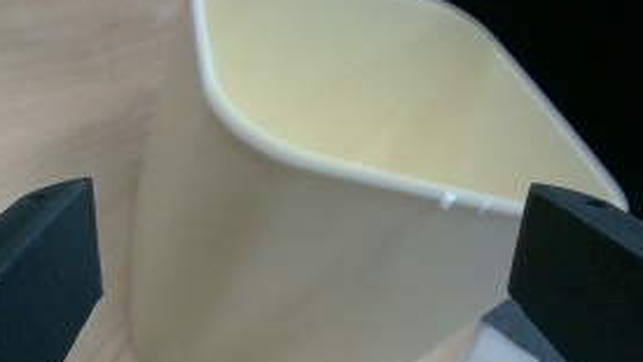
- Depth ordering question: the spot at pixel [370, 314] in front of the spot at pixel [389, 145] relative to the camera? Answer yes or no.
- Yes
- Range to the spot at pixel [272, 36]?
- 27.2 cm
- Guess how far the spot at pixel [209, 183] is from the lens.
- 14.8 cm
